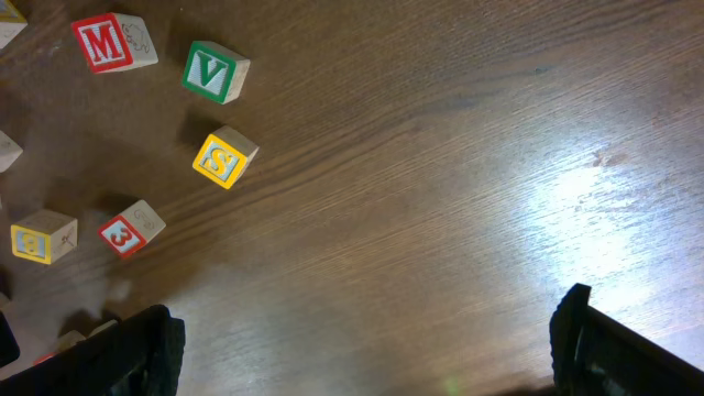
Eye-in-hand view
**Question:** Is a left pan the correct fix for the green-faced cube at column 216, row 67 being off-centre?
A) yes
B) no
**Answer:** A

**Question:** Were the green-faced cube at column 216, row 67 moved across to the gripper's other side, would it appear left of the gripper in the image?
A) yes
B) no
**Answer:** B

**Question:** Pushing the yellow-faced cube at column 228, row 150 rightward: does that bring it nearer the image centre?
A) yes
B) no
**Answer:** A

